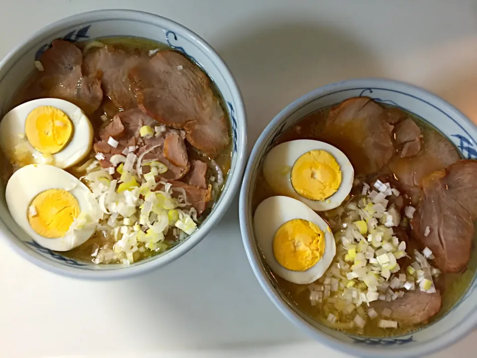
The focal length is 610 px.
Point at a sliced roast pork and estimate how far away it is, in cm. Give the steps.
Pixel: (182, 99)
Edge pixels: (145, 62), (225, 147)
Size in pixels = sqrt((225 - 145)^2 + (147 - 62)^2) = 117 px
True size ≈ 7.2 cm
Depth = focal length * true size / size in pixels = 610 * 7.2 / 117 = 37.5 cm
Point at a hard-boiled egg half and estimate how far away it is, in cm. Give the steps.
Pixel: (51, 207)
Edge pixels: (11, 177), (90, 235)
Size in pixels = sqrt((90 - 11)^2 + (235 - 177)^2) = 98 px
True size ≈ 5.8 cm
Depth = focal length * true size / size in pixels = 610 * 5.8 / 98 = 36.1 cm
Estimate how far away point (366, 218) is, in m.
0.364
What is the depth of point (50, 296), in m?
0.371
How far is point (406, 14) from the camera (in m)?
0.399
